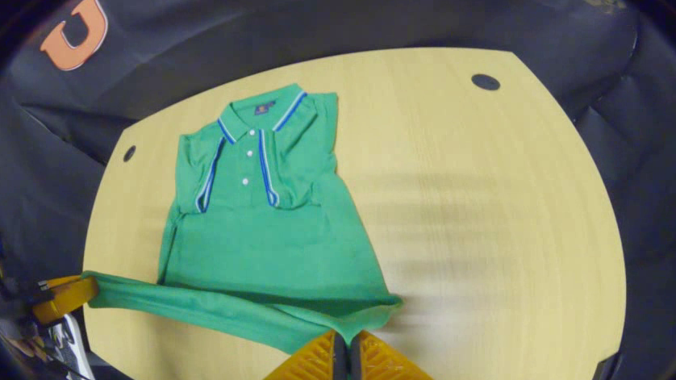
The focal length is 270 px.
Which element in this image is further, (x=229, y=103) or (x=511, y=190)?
(x=229, y=103)

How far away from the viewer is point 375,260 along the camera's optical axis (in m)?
0.283

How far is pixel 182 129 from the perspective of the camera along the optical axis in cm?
51.2

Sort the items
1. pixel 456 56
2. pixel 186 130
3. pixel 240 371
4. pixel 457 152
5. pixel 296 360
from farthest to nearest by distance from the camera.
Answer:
1. pixel 186 130
2. pixel 456 56
3. pixel 457 152
4. pixel 240 371
5. pixel 296 360

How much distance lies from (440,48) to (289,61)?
342 mm

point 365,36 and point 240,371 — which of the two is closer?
point 240,371

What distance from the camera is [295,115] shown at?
17.39 inches

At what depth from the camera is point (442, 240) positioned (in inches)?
11.02

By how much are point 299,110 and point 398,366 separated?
44.9 centimetres

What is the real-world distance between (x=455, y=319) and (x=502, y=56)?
1.951ft

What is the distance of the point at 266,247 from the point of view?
319 millimetres

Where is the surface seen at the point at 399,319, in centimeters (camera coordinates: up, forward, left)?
(-15.8, 24.5, -6.8)

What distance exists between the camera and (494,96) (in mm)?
374

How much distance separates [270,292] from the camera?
0.287 metres

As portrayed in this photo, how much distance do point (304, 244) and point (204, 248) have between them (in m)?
0.157

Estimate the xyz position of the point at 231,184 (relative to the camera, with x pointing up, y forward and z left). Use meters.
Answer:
(0.013, 0.384, 0.167)

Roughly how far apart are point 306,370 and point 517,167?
36.7 cm

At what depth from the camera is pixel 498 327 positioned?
0.211 m

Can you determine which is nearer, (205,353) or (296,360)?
(296,360)

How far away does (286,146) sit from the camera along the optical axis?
397mm

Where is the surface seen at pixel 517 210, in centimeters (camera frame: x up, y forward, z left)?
(-2.3, 27.4, -22.8)

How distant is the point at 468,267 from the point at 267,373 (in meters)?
0.284

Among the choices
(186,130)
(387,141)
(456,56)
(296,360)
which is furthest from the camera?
(186,130)
